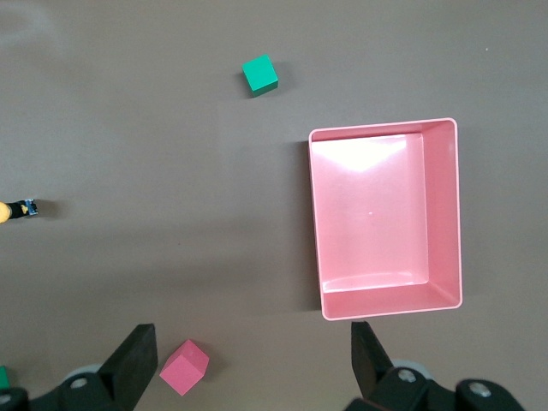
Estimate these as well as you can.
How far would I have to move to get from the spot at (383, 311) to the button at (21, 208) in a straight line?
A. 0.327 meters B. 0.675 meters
B. 0.675 meters
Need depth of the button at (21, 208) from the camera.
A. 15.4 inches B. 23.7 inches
B. 23.7 inches
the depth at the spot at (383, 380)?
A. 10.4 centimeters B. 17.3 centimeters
A. 10.4 centimeters
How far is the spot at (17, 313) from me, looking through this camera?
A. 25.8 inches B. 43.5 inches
A. 25.8 inches
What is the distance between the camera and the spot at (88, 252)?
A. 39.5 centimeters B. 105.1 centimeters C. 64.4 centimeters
C. 64.4 centimeters
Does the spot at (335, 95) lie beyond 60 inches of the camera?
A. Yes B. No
B. No
